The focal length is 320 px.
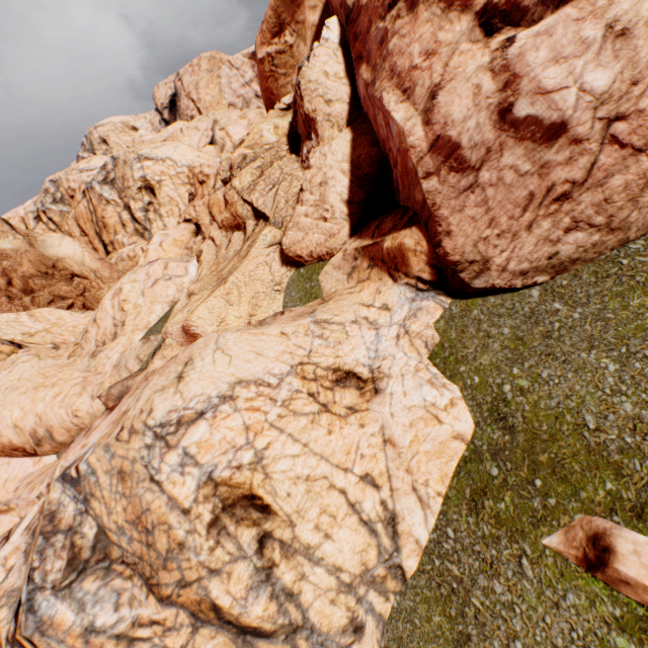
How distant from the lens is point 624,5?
2980 millimetres

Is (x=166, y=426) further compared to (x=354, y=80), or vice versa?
(x=354, y=80)

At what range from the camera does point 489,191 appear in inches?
152

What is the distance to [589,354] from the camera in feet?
10.6

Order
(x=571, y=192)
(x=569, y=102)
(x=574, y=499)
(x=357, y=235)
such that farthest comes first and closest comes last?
(x=357, y=235)
(x=571, y=192)
(x=569, y=102)
(x=574, y=499)

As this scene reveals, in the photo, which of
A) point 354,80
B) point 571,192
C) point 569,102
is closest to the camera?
point 569,102

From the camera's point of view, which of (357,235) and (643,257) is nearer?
(643,257)

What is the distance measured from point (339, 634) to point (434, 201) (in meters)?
4.94

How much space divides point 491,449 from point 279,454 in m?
2.28

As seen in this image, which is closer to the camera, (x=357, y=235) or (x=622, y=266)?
(x=622, y=266)

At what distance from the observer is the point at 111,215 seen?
133 ft

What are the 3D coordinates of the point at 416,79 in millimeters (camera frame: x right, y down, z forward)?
(1217, -3213, 4258)

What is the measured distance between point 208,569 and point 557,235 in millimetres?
5014

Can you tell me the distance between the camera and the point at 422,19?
4297 mm

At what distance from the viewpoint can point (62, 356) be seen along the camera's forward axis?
39.0ft

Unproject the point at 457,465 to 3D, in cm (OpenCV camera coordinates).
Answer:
(151, 160, 367)

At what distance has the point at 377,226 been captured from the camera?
5.46 m

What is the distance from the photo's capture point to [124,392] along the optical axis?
7801 millimetres

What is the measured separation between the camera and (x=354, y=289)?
17.4ft

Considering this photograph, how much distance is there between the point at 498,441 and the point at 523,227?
247 centimetres

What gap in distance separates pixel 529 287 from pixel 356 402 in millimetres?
2542

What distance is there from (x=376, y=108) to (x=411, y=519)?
584cm

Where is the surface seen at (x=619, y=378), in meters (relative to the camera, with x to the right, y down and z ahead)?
(2.74, 0.50, 3.00)
